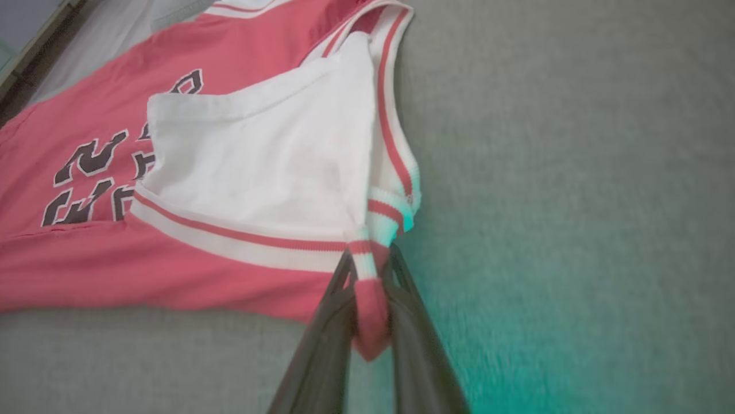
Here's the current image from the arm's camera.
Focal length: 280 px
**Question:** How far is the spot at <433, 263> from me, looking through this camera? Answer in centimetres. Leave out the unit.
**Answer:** 11.5

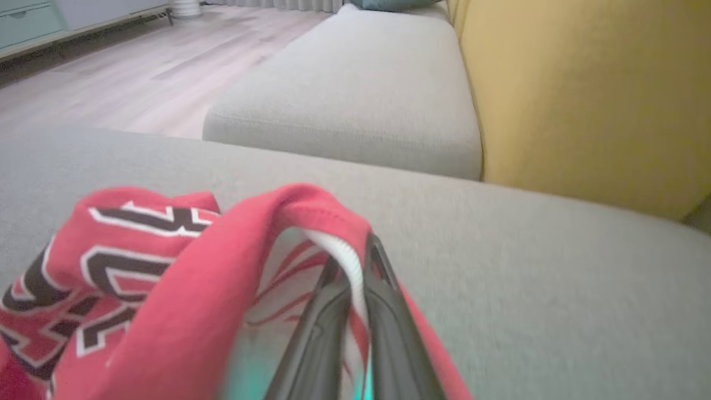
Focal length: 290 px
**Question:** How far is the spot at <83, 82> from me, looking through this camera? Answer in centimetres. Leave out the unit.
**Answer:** 157.3

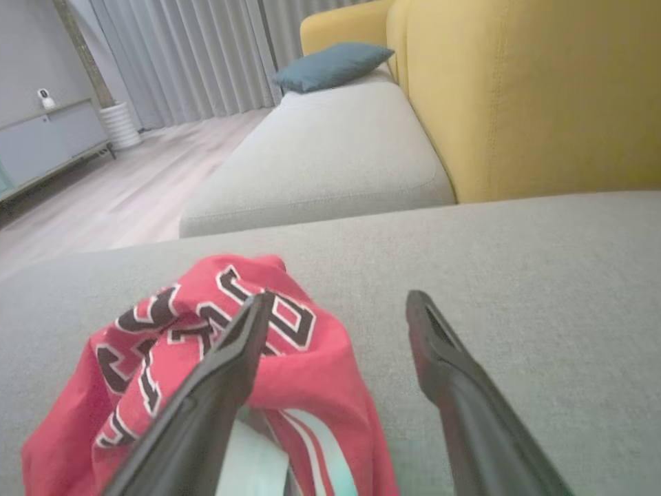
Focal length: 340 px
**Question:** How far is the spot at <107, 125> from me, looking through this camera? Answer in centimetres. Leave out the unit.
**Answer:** 304.9

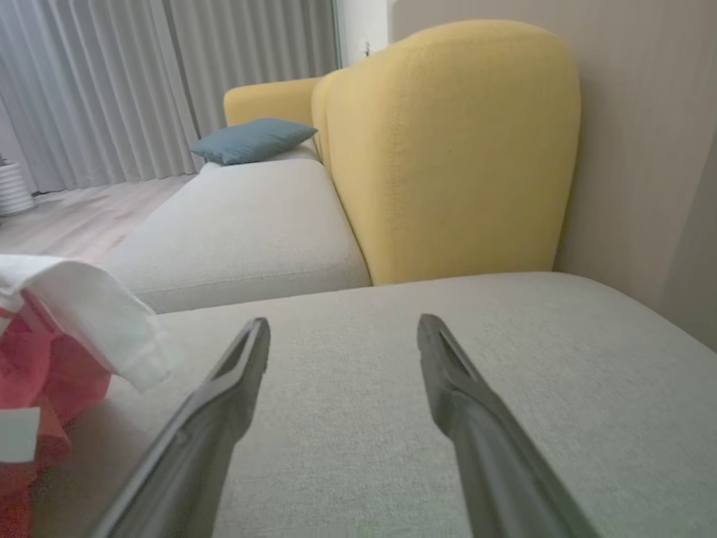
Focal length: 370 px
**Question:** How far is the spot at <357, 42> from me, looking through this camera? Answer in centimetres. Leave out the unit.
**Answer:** 244.3

